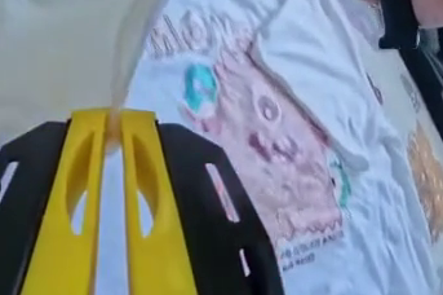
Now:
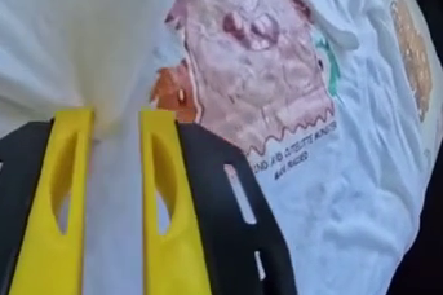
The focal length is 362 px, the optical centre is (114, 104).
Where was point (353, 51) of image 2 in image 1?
[364, 173]
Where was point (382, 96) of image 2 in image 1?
[393, 214]
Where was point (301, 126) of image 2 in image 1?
[310, 230]
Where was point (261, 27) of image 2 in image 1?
[281, 146]
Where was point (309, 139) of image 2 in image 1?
[317, 242]
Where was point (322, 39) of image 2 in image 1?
[336, 160]
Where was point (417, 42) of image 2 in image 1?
[435, 168]
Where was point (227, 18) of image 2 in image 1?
[253, 136]
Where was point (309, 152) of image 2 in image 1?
[316, 254]
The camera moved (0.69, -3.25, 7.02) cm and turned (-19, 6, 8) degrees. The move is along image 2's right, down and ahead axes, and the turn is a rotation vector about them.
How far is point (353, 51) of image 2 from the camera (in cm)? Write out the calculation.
Same point in image 1: (364, 173)
Lens distortion: too large to triangulate
Depth by eye: about 35.8 cm
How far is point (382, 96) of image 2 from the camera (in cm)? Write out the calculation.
Same point in image 1: (393, 214)
Lens distortion: too large to triangulate
Depth by eye: about 38.4 cm
